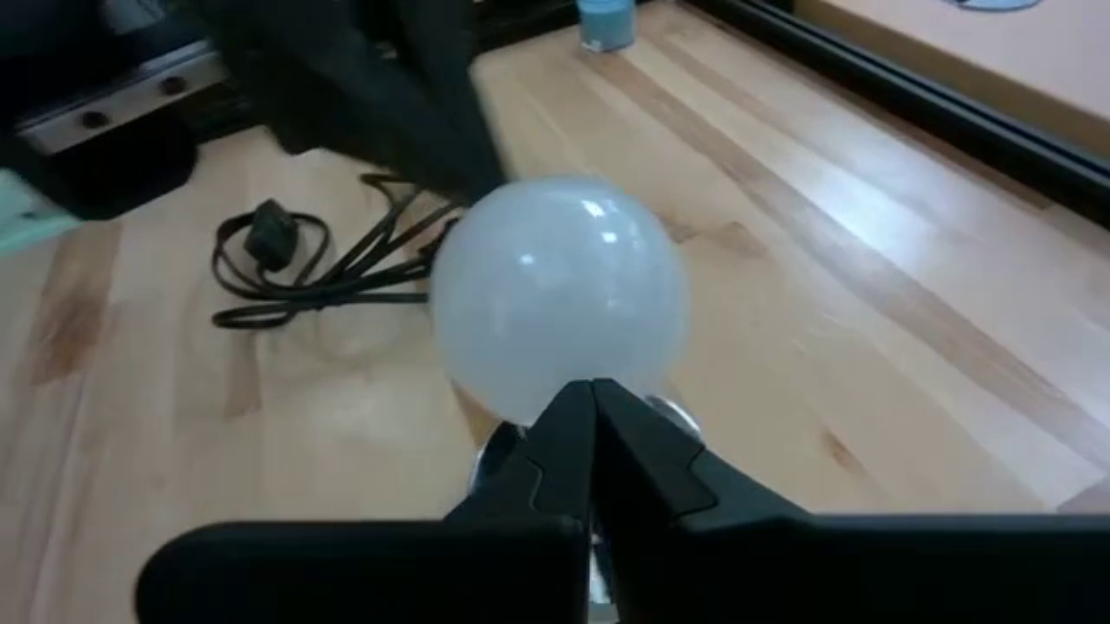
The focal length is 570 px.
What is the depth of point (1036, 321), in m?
0.26
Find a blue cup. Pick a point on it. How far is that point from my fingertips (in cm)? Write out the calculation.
Where the fingertips would meet: at (602, 403), depth ~ 10.9 cm
Blue cup: at (599, 37), depth ~ 48.0 cm
Ahead = object depth - fingertip depth = 48.0 - 10.9 = 37.1 cm
Right of the fingertips ~ 3.4 cm
Down from the fingertips ~ -25.0 cm
Total distance = sqrt(ahead**2 + right**2 + down**2) = sqrt(37.1**2 + 3.4**2 + (-25.0)**2) = 44.9 cm
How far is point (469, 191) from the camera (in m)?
0.15
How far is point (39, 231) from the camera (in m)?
0.40
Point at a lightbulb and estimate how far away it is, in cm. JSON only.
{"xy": [557, 271], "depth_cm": 12.4}
